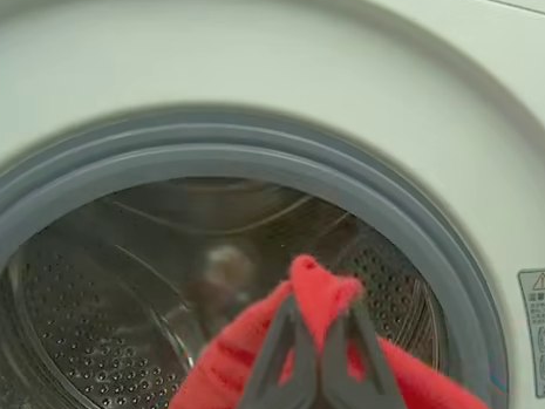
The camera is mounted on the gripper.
which one closer to camera, the spot at (428,300) or the spot at (413,137)?
spot at (413,137)
What's the distance from my viewpoint to the spot at (251,129)? Report lengths in m. No need to be exact. Digits only.
0.25
Could you estimate how far the spot at (501,329) is from the camera? Report lengths in m. No need to be exact. Digits only.
0.29
What's the camera's distance to the spot at (176,68)? Report lengths in m. No need to be exact. Digits only.
0.24
For the spot at (511,382) and the spot at (304,42), how much farther from the camera is the first? Report lengths in m. No need to be exact. Digits only.
0.06
